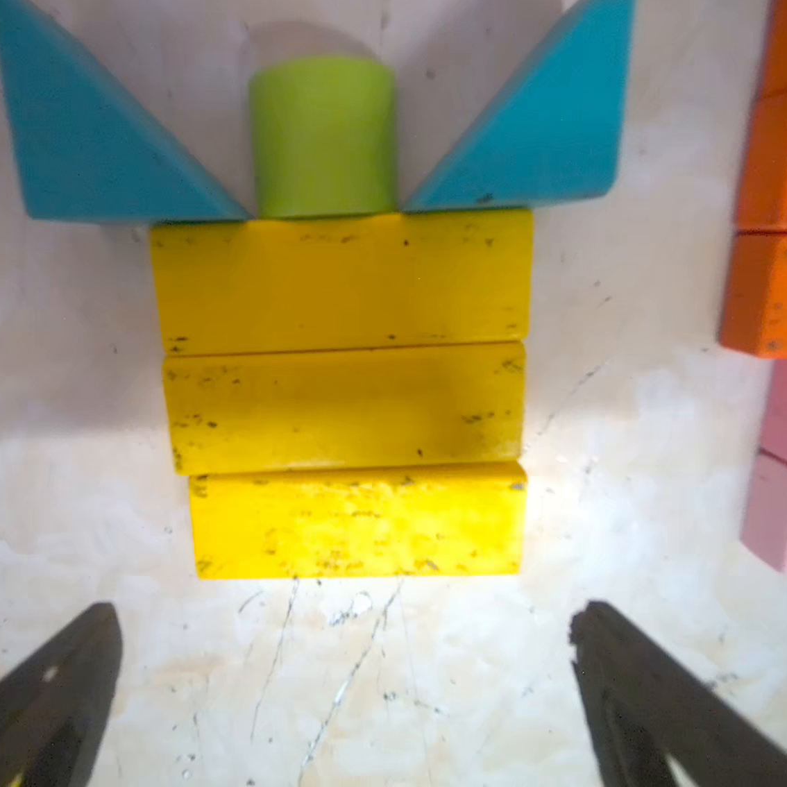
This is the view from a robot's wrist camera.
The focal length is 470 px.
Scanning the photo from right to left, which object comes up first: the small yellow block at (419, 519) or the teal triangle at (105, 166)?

the small yellow block

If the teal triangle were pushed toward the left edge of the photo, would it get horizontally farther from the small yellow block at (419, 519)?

yes

